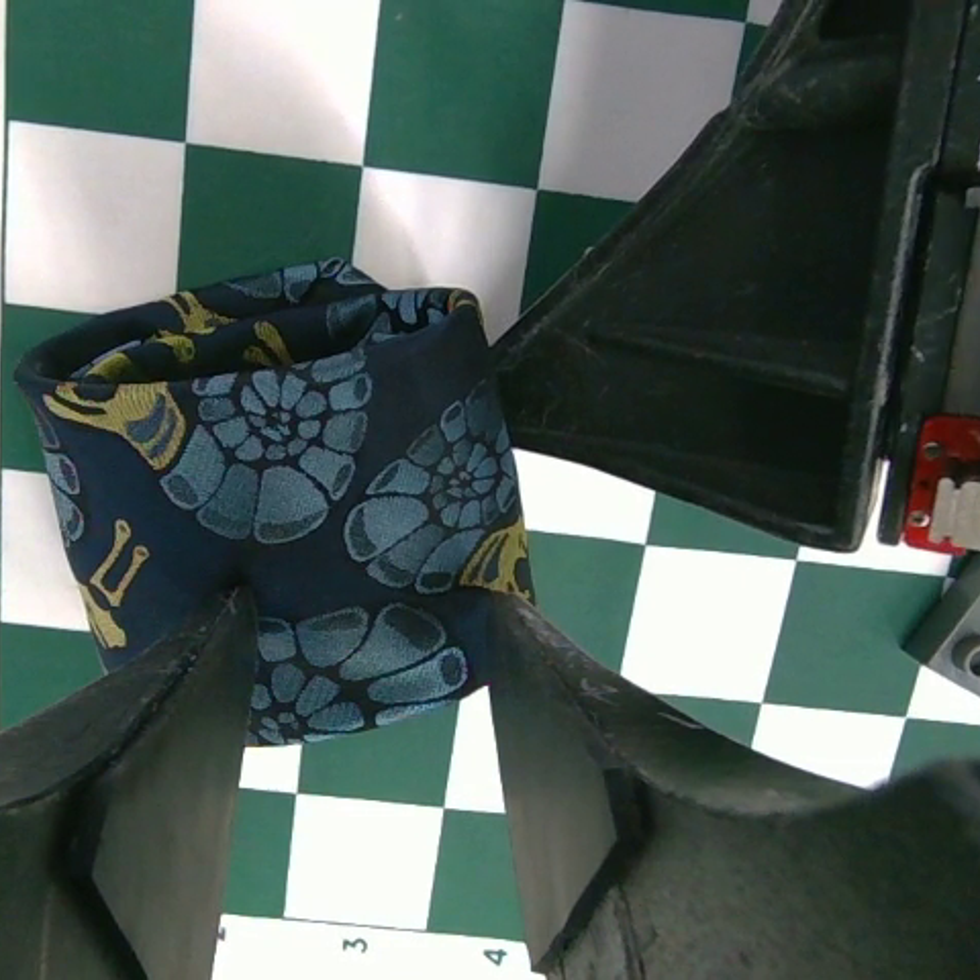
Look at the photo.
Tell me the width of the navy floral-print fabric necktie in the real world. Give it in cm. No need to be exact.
Approximately 8 centimeters.
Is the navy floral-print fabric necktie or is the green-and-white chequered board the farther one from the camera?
The green-and-white chequered board.
